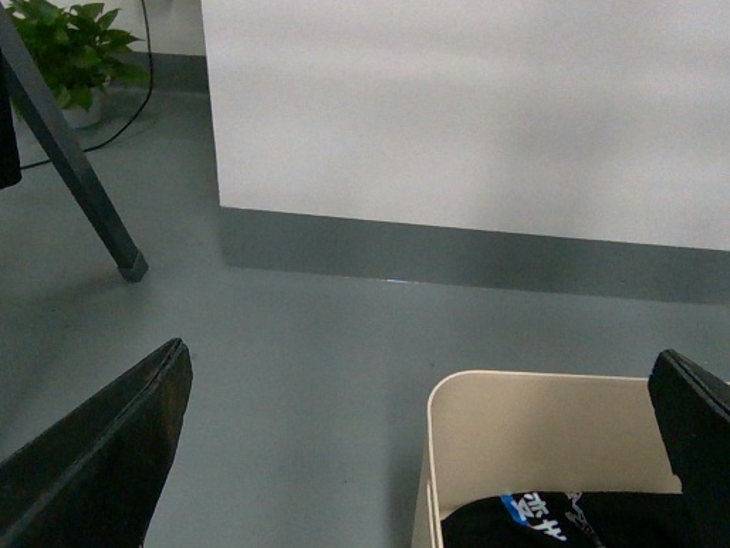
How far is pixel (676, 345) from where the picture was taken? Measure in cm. I'd say 94.9 cm.
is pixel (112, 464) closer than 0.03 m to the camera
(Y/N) N
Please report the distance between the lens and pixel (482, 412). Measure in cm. It's about 56.8 cm away.
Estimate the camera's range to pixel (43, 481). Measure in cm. The camera is 6.6 cm from pixel (43, 481).
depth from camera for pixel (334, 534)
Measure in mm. I'd estimate 653 mm.
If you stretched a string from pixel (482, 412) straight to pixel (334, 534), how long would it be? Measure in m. It comes to 0.236 m.
